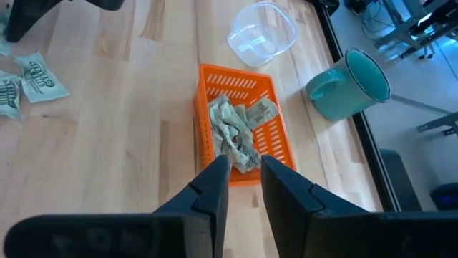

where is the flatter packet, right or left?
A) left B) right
A)
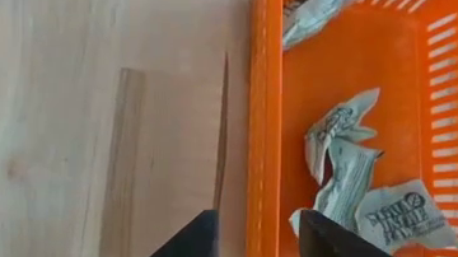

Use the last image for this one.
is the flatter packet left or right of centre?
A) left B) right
B)
